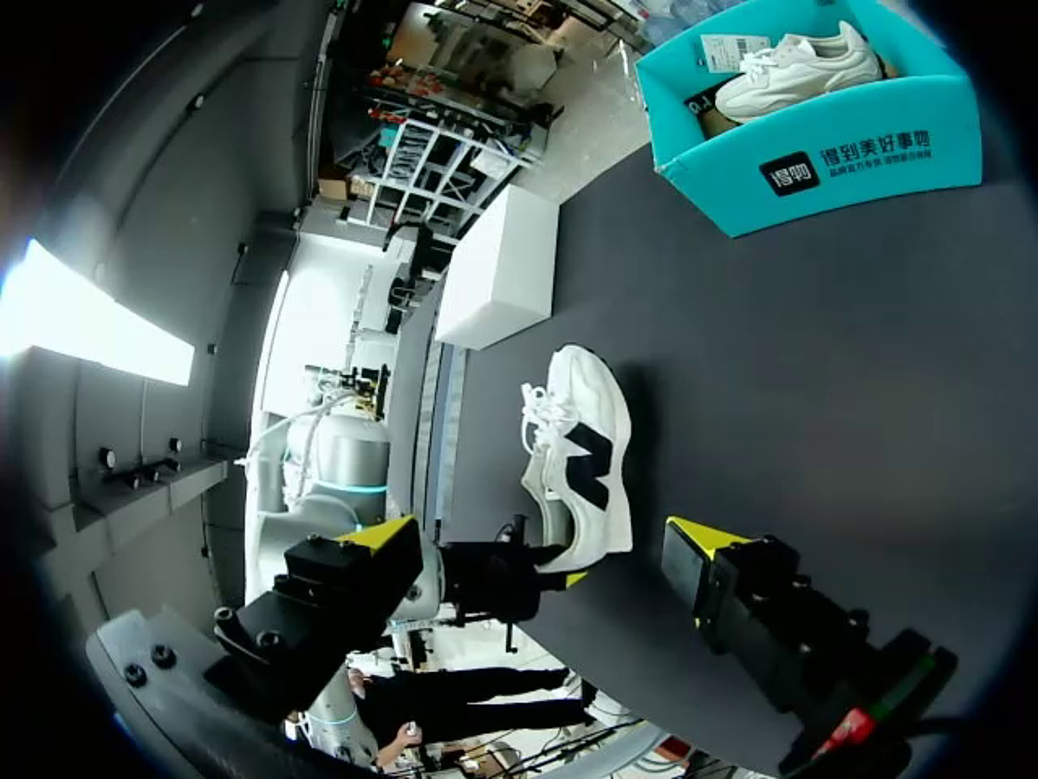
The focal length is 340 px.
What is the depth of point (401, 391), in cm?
212.7
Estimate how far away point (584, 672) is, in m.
0.446
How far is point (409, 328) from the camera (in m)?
2.275
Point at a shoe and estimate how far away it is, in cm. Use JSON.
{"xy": [578, 417], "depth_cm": 40.7}
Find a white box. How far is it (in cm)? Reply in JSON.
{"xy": [503, 263], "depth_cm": 63.5}
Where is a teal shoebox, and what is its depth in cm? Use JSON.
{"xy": [751, 161], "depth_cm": 22.1}
